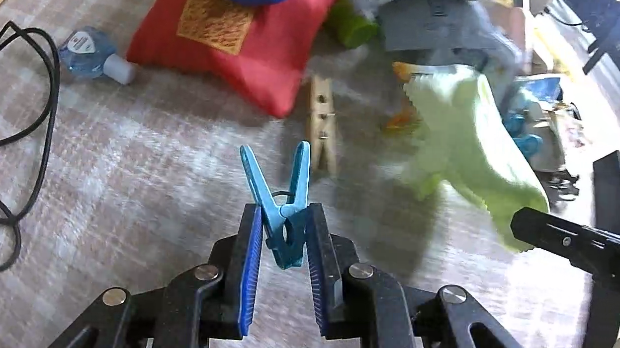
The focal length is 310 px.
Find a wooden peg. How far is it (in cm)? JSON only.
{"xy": [323, 124], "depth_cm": 17.3}
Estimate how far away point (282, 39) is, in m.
0.168
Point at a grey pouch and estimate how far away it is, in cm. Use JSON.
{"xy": [439, 25], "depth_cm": 16.7}
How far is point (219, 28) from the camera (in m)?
0.157
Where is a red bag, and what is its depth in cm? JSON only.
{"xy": [250, 25], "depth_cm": 16.0}
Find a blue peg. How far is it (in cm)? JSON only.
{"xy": [282, 211], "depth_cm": 11.4}
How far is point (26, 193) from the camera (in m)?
0.129
